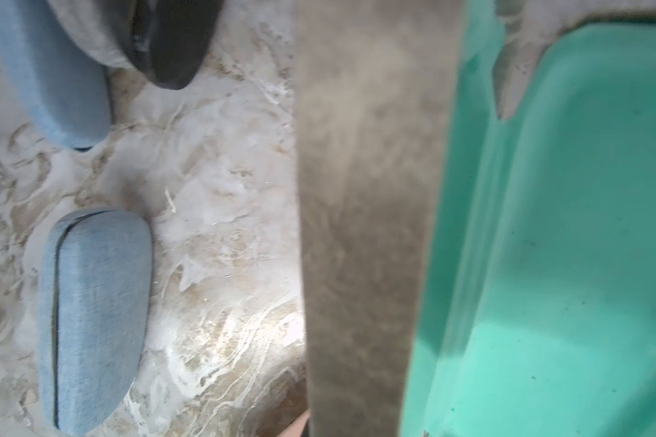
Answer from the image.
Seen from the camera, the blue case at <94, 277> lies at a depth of 0.189 m.
